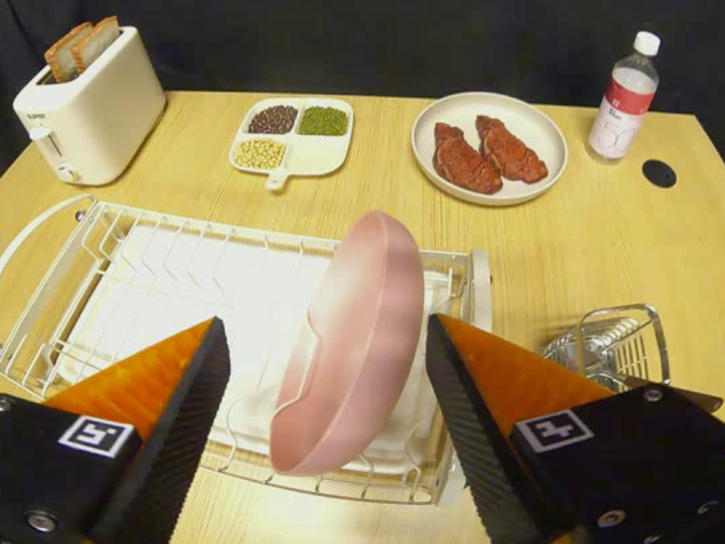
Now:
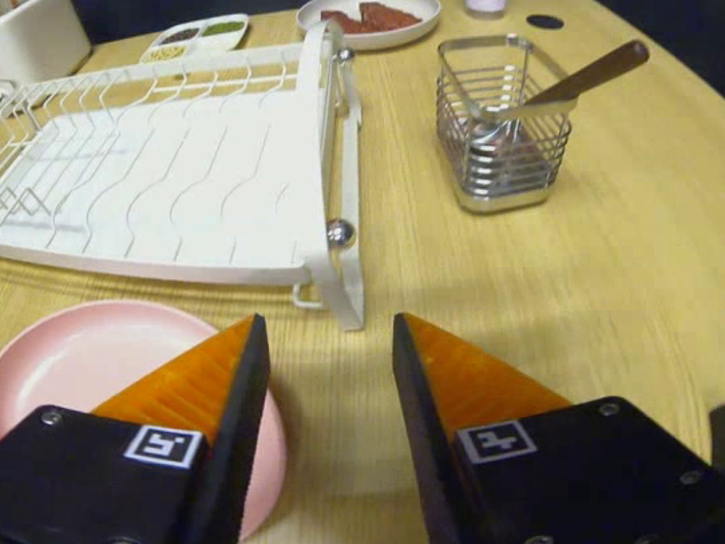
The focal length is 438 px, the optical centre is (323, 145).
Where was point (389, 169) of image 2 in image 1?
hidden
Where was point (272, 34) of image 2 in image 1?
[379, 139]
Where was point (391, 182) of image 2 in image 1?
hidden
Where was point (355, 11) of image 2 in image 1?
[473, 132]
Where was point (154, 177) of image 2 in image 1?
[265, 351]
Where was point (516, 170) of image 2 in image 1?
hidden
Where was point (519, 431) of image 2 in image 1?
on the gripper
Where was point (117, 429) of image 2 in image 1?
on the gripper
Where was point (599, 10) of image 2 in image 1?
[708, 151]
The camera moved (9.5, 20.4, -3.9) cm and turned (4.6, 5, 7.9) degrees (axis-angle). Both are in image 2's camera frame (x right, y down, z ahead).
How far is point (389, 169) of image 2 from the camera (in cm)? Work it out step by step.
In image 1: hidden, so can't triangulate
Estimated depth ≈ 32.7 cm
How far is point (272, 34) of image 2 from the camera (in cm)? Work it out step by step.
In image 1: (379, 139)
Lens distortion: too large to triangulate
Estimated depth ≈ 59.4 cm
